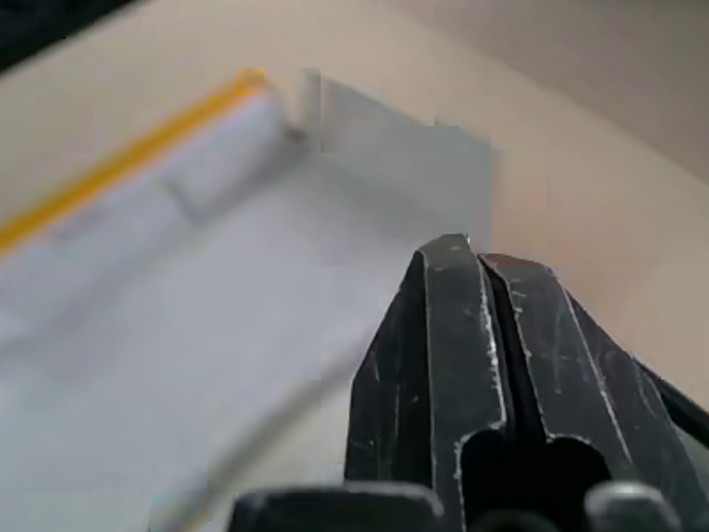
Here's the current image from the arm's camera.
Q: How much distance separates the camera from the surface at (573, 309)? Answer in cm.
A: 7.5 centimeters
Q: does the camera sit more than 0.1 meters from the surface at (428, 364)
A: no
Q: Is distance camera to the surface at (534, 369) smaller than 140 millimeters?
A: yes
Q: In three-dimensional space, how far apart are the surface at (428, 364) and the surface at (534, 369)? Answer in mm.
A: 10 millimeters
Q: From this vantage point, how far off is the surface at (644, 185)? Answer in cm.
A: 26.5 centimeters
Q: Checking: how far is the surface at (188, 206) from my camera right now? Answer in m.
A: 0.303 meters
